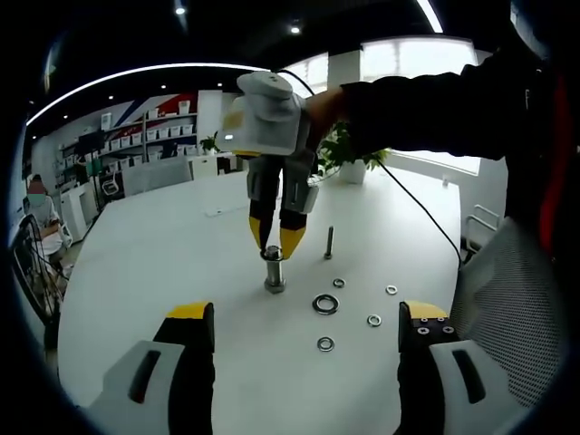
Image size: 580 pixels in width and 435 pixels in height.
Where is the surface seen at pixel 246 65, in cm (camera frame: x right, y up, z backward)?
(-126.9, 364.4, -323.2)

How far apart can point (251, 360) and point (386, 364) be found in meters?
0.146

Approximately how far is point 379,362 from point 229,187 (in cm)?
81.6

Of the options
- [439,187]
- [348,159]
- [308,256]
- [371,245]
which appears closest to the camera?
[308,256]

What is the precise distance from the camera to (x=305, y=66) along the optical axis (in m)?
2.899

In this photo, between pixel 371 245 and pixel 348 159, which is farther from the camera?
pixel 348 159

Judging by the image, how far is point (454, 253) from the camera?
0.353 metres

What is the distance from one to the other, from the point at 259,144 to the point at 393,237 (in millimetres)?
395

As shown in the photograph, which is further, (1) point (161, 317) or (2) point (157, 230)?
(2) point (157, 230)

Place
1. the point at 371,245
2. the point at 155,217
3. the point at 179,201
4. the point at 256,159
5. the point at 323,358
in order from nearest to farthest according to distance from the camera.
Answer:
the point at 323,358 < the point at 256,159 < the point at 371,245 < the point at 155,217 < the point at 179,201

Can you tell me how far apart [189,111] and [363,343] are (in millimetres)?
5487

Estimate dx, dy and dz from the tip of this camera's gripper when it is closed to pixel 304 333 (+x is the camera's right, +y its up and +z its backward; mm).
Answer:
(2, -72, -81)

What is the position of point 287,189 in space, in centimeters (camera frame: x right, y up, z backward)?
(-1.3, 3.4, -20.0)

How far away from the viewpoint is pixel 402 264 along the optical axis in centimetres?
32.5

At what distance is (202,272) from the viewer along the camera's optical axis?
0.283 m

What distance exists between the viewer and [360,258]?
0.343 meters

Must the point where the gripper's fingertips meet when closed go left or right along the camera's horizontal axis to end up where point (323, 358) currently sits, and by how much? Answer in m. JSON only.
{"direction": "right", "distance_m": 0.021}

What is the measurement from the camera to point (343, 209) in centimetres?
58.4

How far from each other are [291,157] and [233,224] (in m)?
0.322

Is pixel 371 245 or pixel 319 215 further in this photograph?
pixel 319 215

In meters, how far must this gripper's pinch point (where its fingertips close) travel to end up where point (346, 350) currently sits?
0.114

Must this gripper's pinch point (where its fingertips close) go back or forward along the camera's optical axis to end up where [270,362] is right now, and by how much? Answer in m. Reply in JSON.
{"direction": "forward", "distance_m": 0.044}

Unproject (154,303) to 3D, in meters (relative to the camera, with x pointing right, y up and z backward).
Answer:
(-0.214, -0.119, -0.201)

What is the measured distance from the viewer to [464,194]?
1619 mm

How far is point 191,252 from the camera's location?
333mm

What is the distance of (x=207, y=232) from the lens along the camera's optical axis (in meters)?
0.410

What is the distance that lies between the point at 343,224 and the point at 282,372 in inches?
15.09
